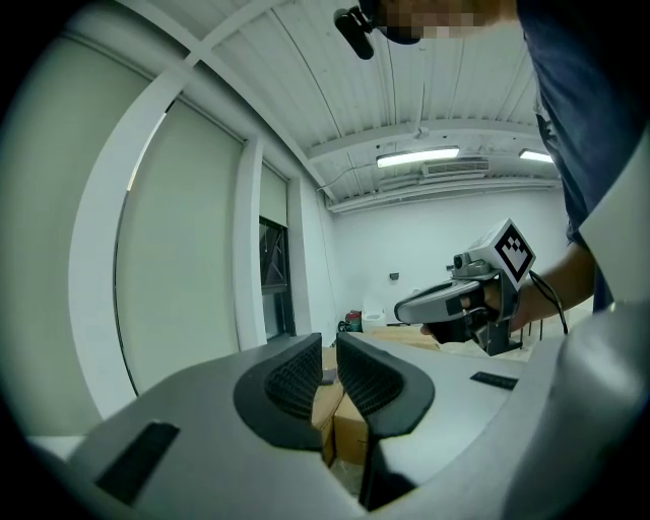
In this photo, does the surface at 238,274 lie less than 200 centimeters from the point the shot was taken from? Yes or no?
Yes.
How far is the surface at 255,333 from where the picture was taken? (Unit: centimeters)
99.5 centimeters from the camera.
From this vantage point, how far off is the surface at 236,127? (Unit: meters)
It's about 1.044 meters away.
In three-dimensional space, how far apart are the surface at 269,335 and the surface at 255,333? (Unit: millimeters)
Around 848 millimeters, point to point.
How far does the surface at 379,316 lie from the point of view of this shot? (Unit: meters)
Roughly 2.430 meters from the viewpoint.
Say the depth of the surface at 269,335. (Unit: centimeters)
171.9 centimeters.
